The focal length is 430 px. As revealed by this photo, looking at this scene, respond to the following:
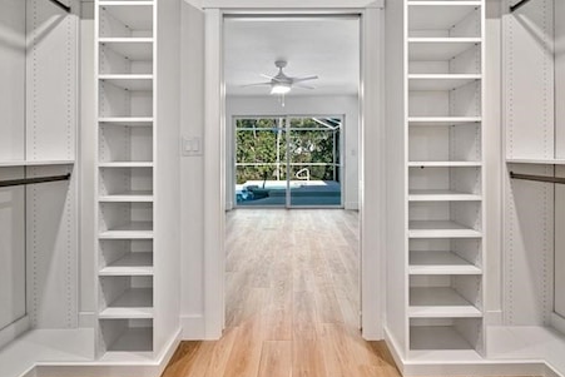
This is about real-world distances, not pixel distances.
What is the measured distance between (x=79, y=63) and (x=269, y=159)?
23.5 ft

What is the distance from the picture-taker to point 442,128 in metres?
2.66

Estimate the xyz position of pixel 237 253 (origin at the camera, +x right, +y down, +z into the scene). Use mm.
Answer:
(-542, 785, 5244)

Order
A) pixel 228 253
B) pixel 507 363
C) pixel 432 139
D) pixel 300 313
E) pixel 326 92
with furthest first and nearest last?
pixel 326 92
pixel 228 253
pixel 300 313
pixel 432 139
pixel 507 363

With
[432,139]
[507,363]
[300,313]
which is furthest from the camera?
[300,313]

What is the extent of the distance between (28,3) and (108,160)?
1.07 metres

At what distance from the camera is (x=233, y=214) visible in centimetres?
877

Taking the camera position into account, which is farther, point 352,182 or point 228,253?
point 352,182

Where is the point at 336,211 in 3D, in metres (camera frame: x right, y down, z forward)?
(1.17, 0.48, 9.16)

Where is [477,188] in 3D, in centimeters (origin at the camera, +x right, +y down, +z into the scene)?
(104, 0, 223)

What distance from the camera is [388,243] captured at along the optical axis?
2.60 meters

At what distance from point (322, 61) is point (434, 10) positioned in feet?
12.9

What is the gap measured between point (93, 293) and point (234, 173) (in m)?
7.03

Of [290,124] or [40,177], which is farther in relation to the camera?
[290,124]

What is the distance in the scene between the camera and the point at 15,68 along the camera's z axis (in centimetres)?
241

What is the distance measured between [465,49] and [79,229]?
98.6 inches

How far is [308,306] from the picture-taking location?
3.34m

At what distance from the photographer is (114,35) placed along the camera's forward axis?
239 cm

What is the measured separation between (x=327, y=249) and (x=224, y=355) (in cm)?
307

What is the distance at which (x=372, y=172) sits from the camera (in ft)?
8.79

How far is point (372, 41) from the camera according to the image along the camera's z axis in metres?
2.62

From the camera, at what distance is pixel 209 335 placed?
8.97 ft

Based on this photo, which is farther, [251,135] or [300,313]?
[251,135]
